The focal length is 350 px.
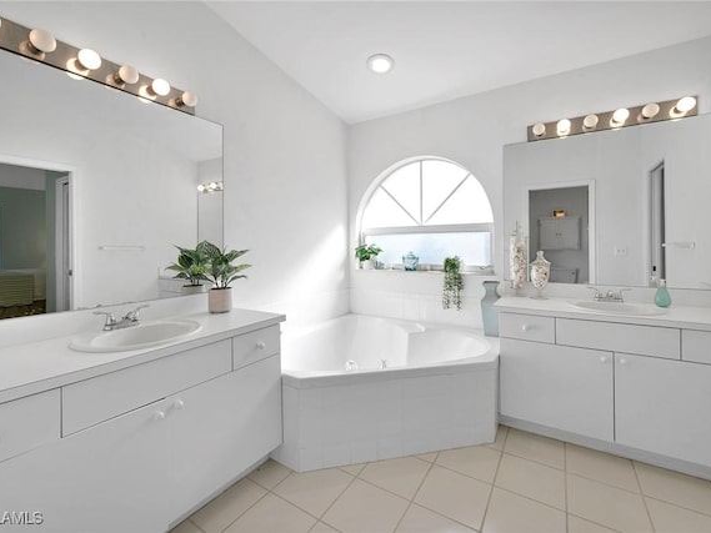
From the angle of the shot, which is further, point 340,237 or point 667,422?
point 340,237

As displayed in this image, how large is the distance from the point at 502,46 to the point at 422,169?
1.13 metres

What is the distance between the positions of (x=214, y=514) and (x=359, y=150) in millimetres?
2999

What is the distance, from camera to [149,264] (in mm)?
1903

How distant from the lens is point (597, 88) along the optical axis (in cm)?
237

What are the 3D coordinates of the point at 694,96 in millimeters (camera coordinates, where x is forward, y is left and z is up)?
(2103, -2057, 1033)

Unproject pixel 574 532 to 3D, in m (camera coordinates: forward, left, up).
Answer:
(1.44, -0.91, -1.11)

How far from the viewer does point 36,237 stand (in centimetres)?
148

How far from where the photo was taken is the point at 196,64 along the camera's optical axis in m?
2.14

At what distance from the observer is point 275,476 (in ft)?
6.00

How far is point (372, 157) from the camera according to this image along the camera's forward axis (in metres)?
3.34

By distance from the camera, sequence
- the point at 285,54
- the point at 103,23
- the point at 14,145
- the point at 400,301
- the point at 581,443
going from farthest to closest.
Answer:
the point at 400,301 > the point at 285,54 > the point at 581,443 > the point at 103,23 > the point at 14,145

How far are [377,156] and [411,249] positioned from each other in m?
0.94

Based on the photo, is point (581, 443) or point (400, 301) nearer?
point (581, 443)

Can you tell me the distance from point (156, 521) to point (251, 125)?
230 cm

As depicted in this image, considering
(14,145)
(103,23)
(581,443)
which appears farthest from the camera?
(581,443)

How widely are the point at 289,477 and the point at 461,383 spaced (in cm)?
108

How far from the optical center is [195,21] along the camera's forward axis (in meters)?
2.14

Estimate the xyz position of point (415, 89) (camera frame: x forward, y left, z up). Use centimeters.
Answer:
(280, -48, 143)

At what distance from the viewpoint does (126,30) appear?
181 centimetres

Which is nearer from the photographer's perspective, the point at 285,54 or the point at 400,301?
the point at 285,54

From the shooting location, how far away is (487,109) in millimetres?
2749

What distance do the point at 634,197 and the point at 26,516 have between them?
326 centimetres
